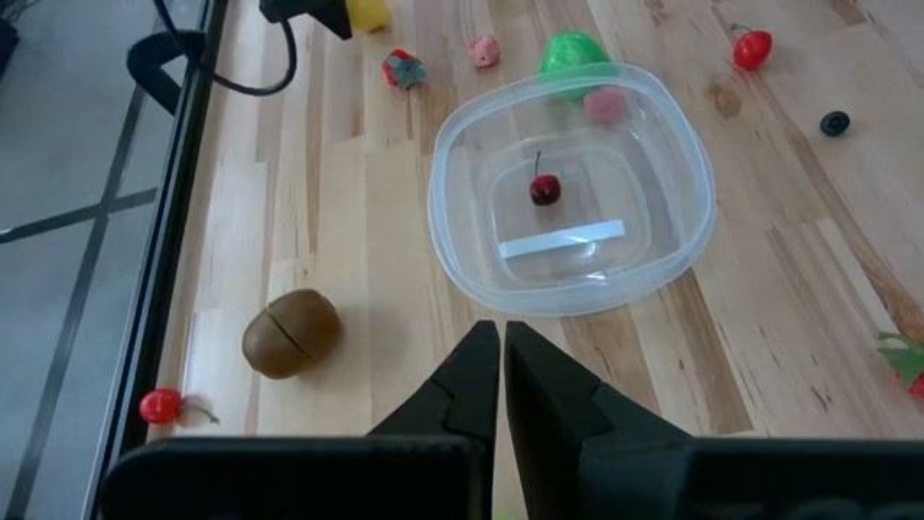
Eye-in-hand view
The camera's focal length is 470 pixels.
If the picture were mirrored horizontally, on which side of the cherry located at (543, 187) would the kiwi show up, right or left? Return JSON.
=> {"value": "right"}
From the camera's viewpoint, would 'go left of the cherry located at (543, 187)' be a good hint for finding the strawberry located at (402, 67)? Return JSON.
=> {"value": "yes"}
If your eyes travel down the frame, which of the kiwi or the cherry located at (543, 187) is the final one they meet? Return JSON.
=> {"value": "the kiwi"}
